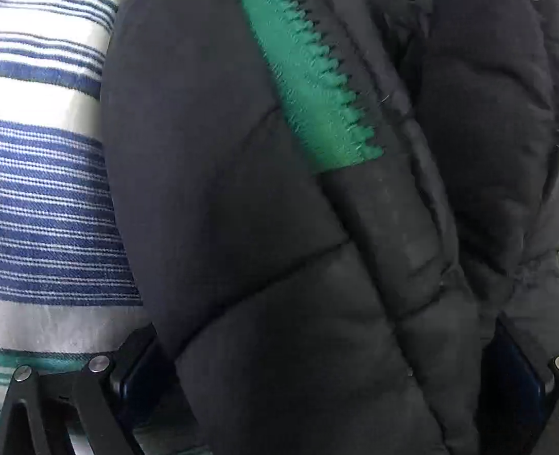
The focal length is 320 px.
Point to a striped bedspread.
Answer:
(9, 184)

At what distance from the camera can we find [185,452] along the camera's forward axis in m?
0.095

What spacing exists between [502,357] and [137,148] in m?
0.124

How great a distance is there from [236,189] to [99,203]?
60 millimetres

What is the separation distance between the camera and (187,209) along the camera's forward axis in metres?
0.075

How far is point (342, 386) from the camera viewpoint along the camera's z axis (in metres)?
0.065

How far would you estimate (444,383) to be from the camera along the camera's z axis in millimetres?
70

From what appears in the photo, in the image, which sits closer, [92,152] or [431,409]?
[431,409]

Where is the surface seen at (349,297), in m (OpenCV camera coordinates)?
(0.015, 0.016, 0.070)

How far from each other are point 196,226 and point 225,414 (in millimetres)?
45

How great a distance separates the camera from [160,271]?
0.077 meters

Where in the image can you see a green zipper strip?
(302, 55)

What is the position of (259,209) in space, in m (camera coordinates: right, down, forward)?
(-0.005, -0.004, 0.073)

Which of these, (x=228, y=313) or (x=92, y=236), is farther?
(x=92, y=236)

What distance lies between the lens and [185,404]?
0.335ft

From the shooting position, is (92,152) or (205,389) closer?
(205,389)

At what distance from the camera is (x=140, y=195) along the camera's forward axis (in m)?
0.078

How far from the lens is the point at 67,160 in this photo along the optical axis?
9.3 centimetres

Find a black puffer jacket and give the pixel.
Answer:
(312, 195)

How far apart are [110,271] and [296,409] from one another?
7.5cm
